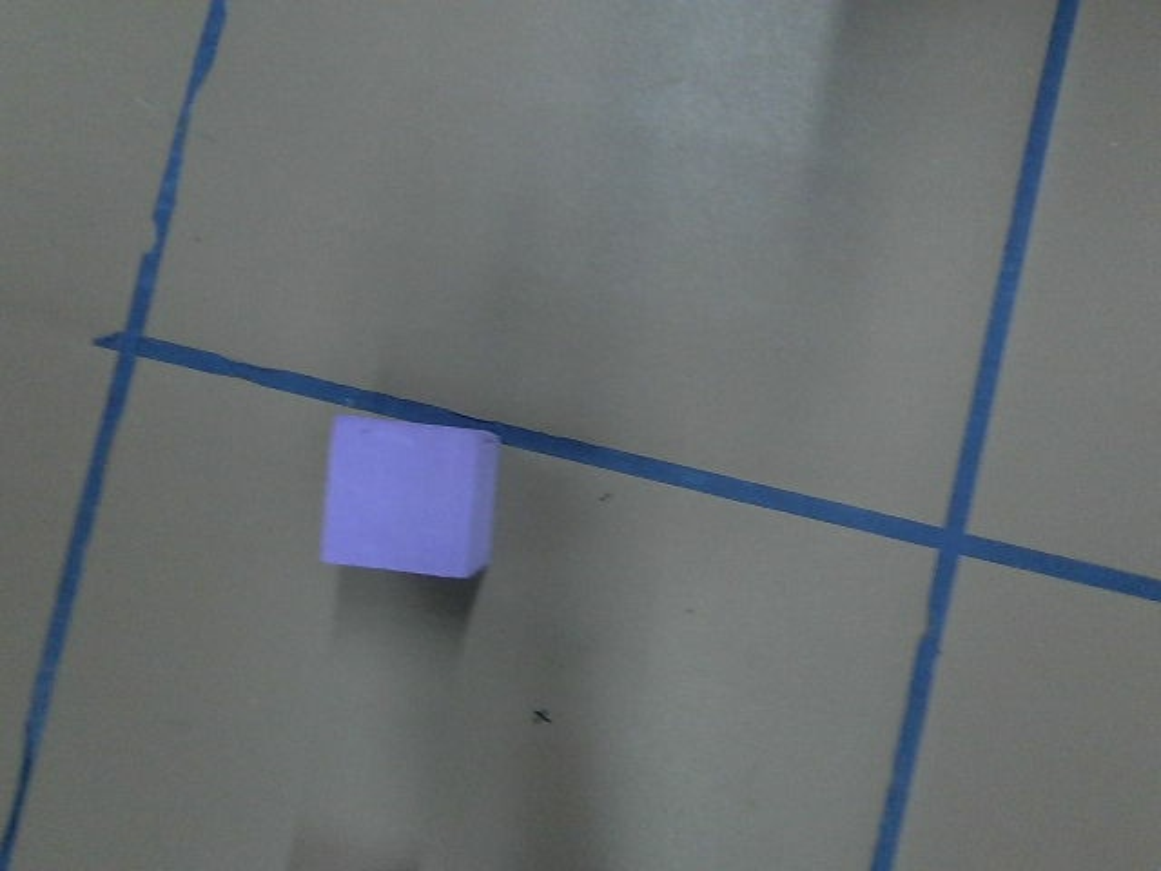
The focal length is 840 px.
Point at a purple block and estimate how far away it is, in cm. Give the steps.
Position in the image: (409, 498)
Edge pixels: (401, 571), (418, 423)
Size in pixels = √((418 − 401)² + (571 − 423)²) = 149 px
Real size ≈ 6.0 cm
Distance from the camera = focal length × real size / size in pixels = 840 × 6.0 / 149 = 33.8 cm
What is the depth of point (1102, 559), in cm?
38.3
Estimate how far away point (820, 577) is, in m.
0.387
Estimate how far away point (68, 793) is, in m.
0.395
